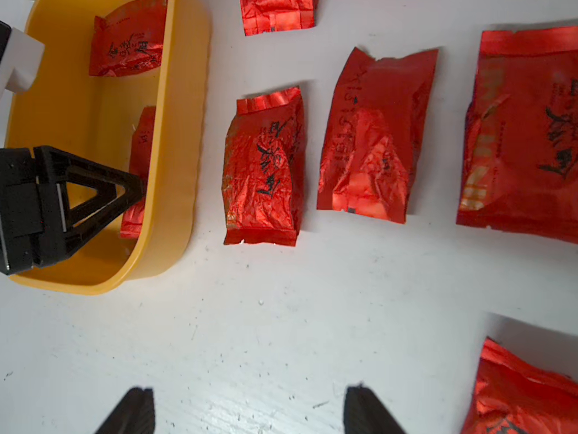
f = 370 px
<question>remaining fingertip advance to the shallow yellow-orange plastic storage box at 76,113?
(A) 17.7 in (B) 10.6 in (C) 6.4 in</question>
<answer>(B)</answer>
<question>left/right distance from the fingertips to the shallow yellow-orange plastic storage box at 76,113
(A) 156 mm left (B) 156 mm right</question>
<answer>(A)</answer>
